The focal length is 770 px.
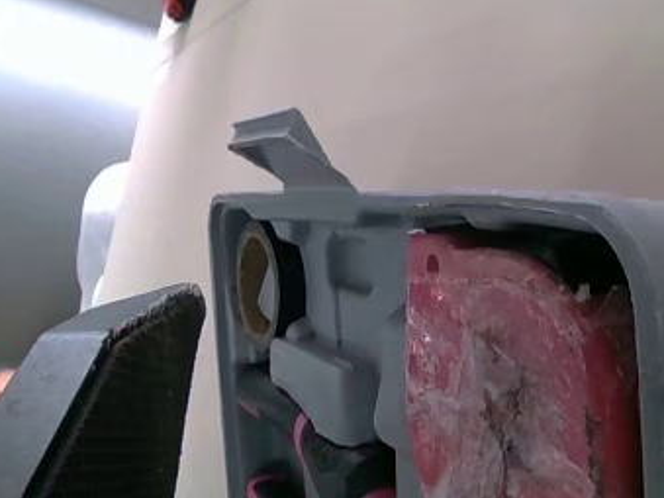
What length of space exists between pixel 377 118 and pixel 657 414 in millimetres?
191

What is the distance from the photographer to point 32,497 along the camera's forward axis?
0.060m

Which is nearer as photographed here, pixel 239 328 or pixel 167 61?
pixel 239 328

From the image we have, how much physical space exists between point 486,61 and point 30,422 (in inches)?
6.60

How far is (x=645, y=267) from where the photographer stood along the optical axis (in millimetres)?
85

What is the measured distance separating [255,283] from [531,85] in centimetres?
10.7

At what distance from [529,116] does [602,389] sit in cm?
10.1

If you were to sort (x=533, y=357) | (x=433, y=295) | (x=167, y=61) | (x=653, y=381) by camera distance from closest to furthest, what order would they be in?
(x=653, y=381), (x=533, y=357), (x=433, y=295), (x=167, y=61)

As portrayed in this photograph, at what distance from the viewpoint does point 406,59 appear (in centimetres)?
25.1

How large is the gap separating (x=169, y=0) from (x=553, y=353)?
591mm

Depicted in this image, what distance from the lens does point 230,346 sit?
260 mm

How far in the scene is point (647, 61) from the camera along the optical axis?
148mm

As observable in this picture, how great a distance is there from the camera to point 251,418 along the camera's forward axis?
25.9cm

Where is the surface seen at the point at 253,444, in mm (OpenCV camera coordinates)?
(-26, 66, 263)

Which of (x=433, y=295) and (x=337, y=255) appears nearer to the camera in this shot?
(x=433, y=295)

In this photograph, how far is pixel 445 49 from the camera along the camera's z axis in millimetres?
228

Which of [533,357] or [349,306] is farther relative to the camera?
[349,306]

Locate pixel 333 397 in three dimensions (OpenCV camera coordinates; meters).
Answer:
(0.001, 0.037, 0.194)

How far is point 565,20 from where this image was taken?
176 mm

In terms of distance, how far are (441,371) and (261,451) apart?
146 mm

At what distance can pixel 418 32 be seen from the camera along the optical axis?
247 millimetres

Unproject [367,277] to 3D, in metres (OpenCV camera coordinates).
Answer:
(0.009, 0.007, 0.192)

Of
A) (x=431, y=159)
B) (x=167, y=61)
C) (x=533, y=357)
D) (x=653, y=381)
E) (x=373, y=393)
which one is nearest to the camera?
(x=653, y=381)
